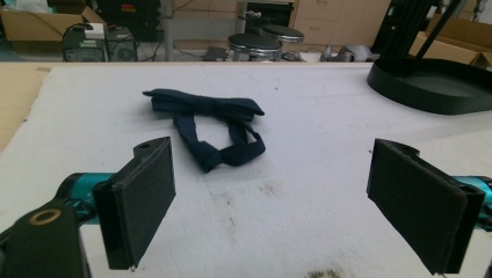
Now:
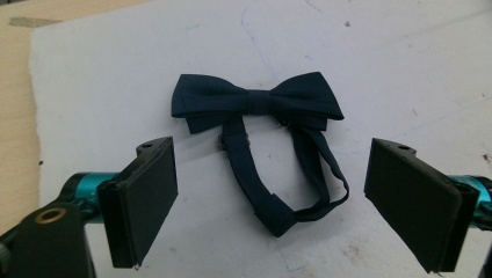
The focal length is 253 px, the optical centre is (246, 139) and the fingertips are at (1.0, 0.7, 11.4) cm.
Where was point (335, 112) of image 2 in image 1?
[259, 110]
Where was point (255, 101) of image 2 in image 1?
[203, 101]
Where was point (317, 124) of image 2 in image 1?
[246, 116]
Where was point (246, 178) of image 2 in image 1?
[189, 137]
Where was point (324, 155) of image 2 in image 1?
[248, 129]
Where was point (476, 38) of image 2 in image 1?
[360, 103]
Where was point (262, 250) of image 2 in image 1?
[192, 181]
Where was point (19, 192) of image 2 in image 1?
out of view
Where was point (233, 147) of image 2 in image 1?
[183, 123]
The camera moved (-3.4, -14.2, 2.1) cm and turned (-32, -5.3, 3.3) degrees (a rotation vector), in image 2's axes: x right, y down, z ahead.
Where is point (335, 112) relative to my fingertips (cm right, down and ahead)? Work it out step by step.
Match in image 1: (259, 110)
Lens distortion: small
With the camera's turn undone = (259, 110) rotated by (32, 5.3, -3.3) degrees = (283, -66)
Shift in y = -66 - 112 = -178 px
Pixels from centre = -66 - 139 = -205 px
Depth = (focal length * move down - pixels from centre * move ahead) / shift = (253 * (-14.2) - (-205) * 2.1) / (-178) = (-3592.6 - (-430.5)) / (-178) = -3162.1 / (-178) = 17.8 cm
Right of the camera = (x - centre x) * depth / focal length = (335 - 246) * 17.8 / 253 = 6.3 cm
Down from the camera = (y - centre y) * depth / focal length = (112 - 139) * 17.8 / 253 = -1.9 cm
From the fingertips = (right, down, depth) - fingertips = (6.3, -1.9, 17.8) - (1.0, 0.7, 11.4) = (5.3, -2.6, 6.4) cm
Between the fingers? no
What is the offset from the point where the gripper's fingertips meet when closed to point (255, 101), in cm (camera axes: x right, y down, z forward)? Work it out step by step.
Match in image 1: (203, 101)
Lens distortion: small
With the camera's turn undone = (203, 101) rotated by (32, 5.3, -3.3) degrees = (211, -72)
Shift in y = -72 - 101 = -173 px
Pixels from centre = -72 - 139 = -211 px
Depth = (focal length * move down - pixels from centre * move ahead) / shift = (253 * (-14.2) - (-211) * 2.1) / (-173) = (-3592.6 - (-443.1)) / (-173) = -3149.5 / (-173) = 18.2 cm
Right of the camera = (x - centre x) * depth / focal length = (255 - 246) * 18.2 / 253 = 0.6 cm
Down from the camera = (y - centre y) * depth / focal length = (101 - 139) * 18.2 / 253 = -2.7 cm
From the fingertips = (right, down, depth) - fingertips = (0.6, -2.7, 18.2) - (1.0, 0.7, 11.4) = (-0.4, -3.4, 6.8) cm
Between the fingers? no
